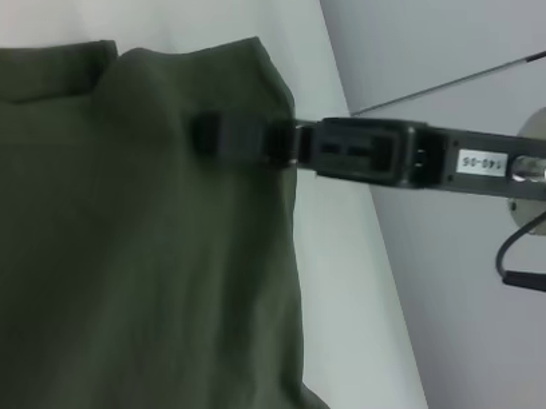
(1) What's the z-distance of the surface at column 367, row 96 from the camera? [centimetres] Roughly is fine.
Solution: Around 77 centimetres.
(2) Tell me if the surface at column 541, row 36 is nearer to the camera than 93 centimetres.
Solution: Yes.
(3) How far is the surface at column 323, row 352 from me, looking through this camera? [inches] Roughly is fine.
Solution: It's about 22 inches away.
